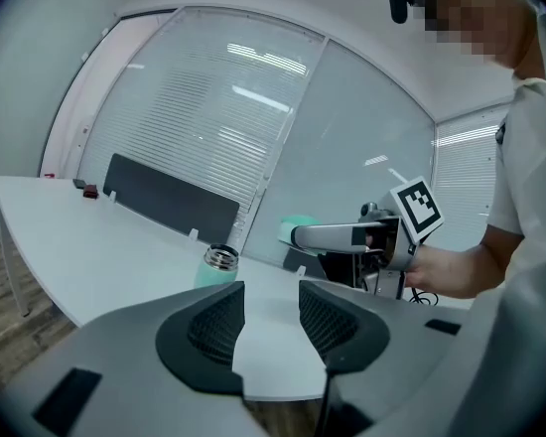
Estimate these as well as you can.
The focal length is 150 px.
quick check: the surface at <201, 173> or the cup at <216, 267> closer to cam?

The cup at <216, 267> is nearer the lens.

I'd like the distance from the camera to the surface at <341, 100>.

About 0.732 metres from the camera.

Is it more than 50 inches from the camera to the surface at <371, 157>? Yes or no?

no

